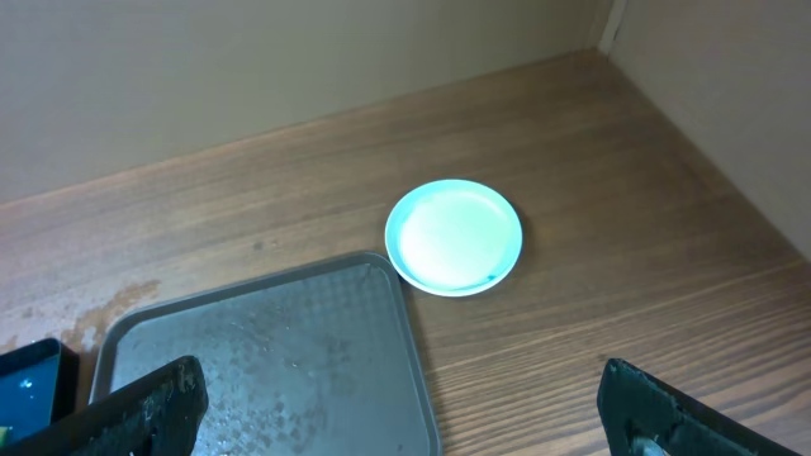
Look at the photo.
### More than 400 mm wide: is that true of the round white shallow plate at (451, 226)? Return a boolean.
false

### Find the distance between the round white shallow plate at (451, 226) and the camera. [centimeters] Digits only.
59.6

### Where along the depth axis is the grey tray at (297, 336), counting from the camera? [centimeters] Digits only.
53.3

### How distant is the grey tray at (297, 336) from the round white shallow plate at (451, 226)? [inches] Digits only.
10.2

